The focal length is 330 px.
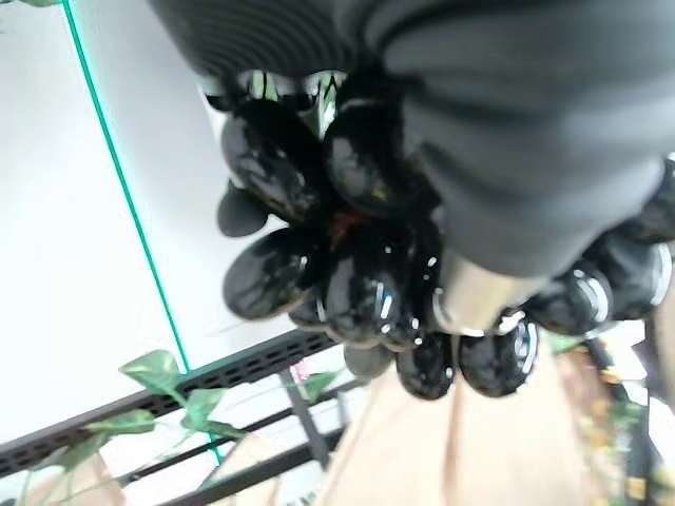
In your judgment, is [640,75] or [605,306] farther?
[605,306]

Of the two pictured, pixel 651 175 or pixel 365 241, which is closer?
pixel 651 175

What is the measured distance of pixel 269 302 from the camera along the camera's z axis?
85 mm

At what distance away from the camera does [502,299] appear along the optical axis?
0.220ft

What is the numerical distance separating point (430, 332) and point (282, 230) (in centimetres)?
5.3

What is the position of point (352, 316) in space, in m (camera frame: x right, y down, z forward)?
(0.002, 0.011, 0.079)

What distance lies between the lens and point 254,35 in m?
0.062

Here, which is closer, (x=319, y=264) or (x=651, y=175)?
(x=651, y=175)

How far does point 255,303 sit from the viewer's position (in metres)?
0.085

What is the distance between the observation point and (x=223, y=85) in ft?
0.261

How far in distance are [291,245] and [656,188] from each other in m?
0.087

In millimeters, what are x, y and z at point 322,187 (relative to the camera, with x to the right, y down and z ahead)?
(-6, -21, 81)

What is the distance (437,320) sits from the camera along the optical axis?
8.3cm

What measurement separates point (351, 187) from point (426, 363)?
0.063 m

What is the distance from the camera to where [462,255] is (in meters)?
0.062

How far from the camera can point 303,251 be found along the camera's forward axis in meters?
0.084

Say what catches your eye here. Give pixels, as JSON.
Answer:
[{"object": "black grapes", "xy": [348, 265]}]

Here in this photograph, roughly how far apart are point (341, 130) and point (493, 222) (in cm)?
3.9
